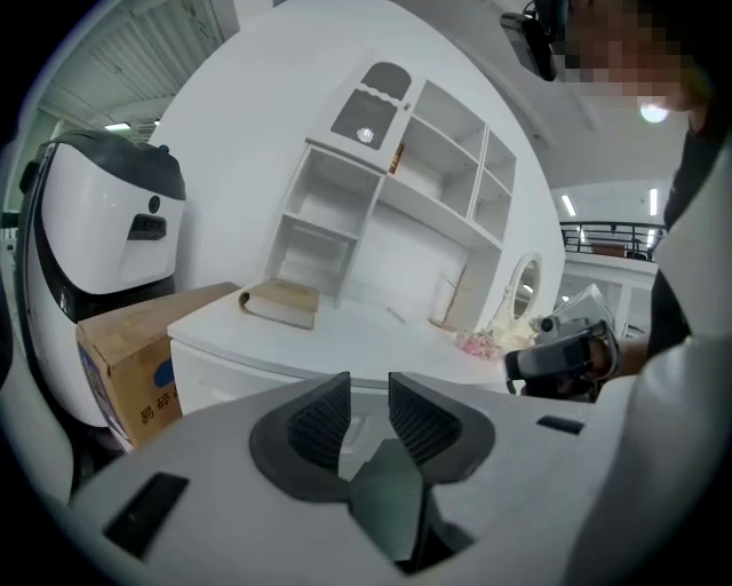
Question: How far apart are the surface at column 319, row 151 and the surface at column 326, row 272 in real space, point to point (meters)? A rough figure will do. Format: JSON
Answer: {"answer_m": 0.49}

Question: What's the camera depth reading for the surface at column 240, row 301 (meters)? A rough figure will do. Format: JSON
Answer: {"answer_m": 0.30}

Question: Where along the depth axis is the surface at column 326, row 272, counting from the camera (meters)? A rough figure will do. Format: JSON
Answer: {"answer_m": 0.78}

